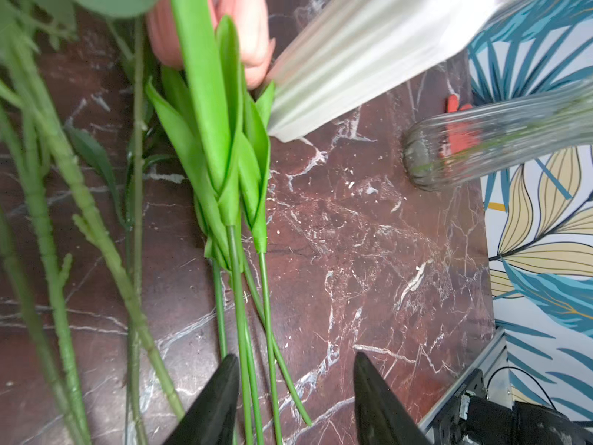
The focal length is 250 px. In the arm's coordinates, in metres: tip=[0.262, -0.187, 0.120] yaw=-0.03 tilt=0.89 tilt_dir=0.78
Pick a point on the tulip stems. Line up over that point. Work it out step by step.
Tulip stems: at (238, 299)
Going straight down, the gripper lands at: (197, 313)
Error right in the picture ≈ 0.009 m
Error up in the picture ≈ 0.012 m
Picture right, in the arm's axes = (cos(yaw), sin(yaw)) = (cos(-0.03), sin(-0.03)) = (1.000, -0.030)
Picture up, in the arm's axes = (-sin(yaw), cos(yaw)) = (0.030, 1.000)
Move = error right · picture right + error up · picture up = 0.009 · (1.000, -0.030) + 0.012 · (0.030, 1.000) = (0.009, 0.012) m
New position = tip + move = (0.262, -0.187) + (0.009, 0.012) = (0.271, -0.175) m
Distance to move = √(0.009² + 0.012²) = 0.015 m
Lined up before the move (within 0.02 m)? 0.015 < 0.02, so yes
